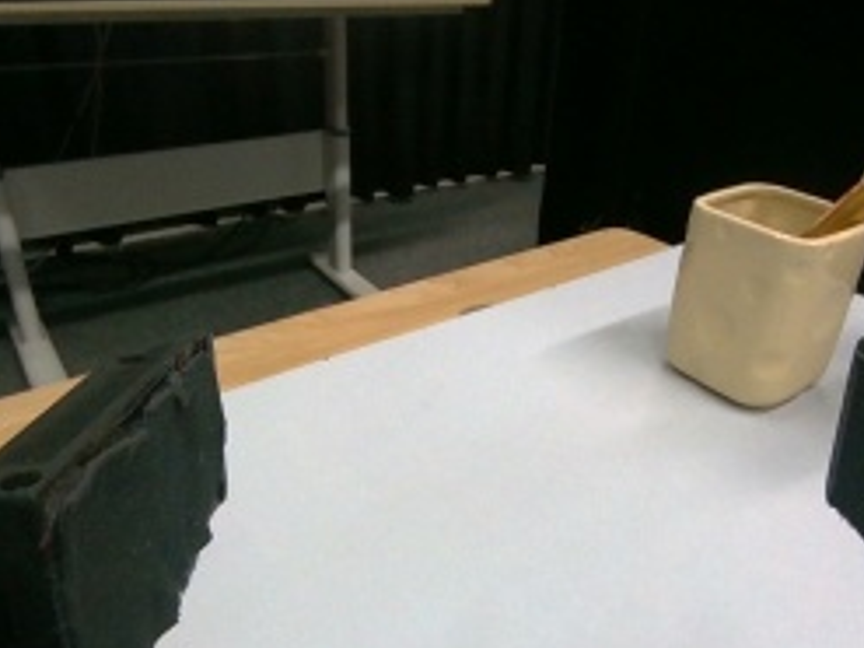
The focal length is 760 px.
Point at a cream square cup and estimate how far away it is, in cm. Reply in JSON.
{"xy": [764, 281], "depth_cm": 41.5}
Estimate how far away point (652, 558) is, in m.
0.34
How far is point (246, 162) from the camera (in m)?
1.83
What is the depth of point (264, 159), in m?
1.85
